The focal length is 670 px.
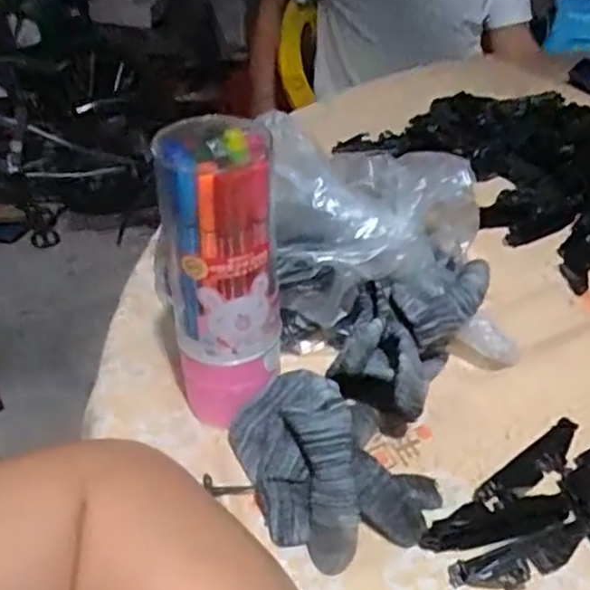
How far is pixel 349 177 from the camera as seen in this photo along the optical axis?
0.429 metres

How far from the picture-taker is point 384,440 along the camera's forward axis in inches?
15.55

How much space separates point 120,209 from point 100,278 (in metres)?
0.200

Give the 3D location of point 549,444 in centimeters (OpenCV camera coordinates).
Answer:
(14.8, 8.7, 38.6)

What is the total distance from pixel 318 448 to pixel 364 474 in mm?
28

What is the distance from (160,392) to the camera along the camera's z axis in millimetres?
421

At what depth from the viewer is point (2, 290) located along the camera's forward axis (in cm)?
157.3

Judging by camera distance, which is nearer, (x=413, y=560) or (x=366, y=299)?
(x=413, y=560)

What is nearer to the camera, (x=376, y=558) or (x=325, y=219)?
(x=376, y=558)

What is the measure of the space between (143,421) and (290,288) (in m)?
0.120

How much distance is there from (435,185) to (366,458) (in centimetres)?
17.9

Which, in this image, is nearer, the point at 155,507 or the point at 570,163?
the point at 155,507

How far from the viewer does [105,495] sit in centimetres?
30.4

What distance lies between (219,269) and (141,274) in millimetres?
206

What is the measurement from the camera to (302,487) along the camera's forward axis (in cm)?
35.3

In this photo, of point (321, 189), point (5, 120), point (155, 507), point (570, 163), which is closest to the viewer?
point (155, 507)

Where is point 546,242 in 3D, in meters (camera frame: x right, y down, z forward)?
(0.211, -0.044, 0.558)

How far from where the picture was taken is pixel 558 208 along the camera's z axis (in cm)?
58.4

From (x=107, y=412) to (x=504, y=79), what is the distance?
667 millimetres

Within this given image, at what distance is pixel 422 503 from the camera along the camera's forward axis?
0.358m

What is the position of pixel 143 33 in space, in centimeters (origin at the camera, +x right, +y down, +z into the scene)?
(-41.5, -71.6, 185.1)

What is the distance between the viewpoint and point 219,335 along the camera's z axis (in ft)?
1.136

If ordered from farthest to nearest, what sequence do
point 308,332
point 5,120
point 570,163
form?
point 5,120
point 570,163
point 308,332
